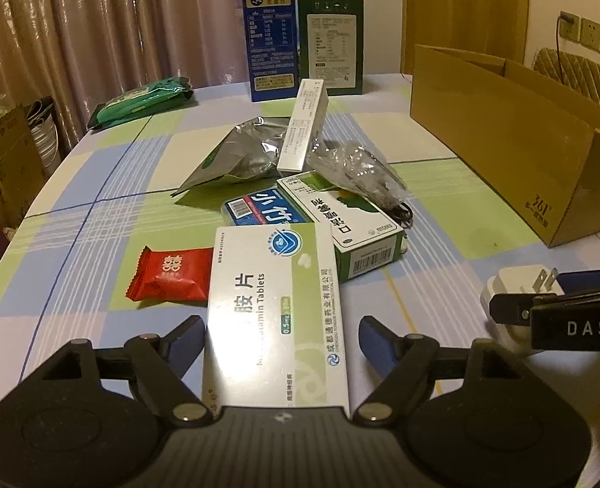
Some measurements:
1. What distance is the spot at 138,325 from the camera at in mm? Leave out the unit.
201
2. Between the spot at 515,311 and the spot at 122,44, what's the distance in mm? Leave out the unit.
1637
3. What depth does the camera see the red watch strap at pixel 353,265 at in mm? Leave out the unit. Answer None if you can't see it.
None
